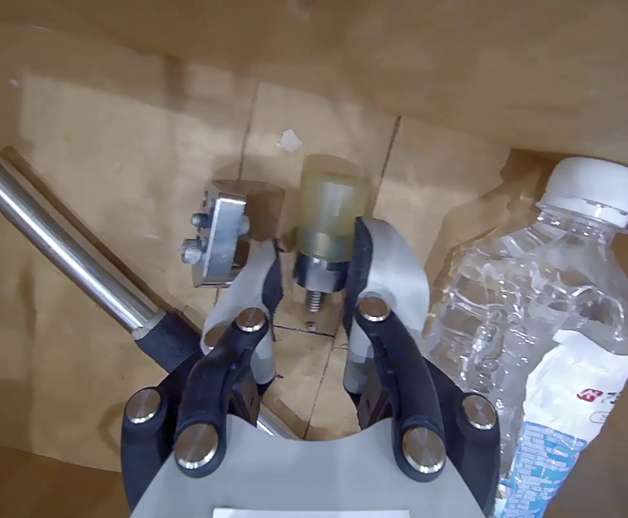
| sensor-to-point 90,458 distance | 176 millimeters |
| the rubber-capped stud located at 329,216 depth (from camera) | 120 millimeters |
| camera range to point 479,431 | 66 millimeters |
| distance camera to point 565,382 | 116 millimeters |
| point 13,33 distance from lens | 106 millimeters |
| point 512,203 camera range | 138 millimeters |
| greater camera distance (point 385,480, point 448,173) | point 448,173 |
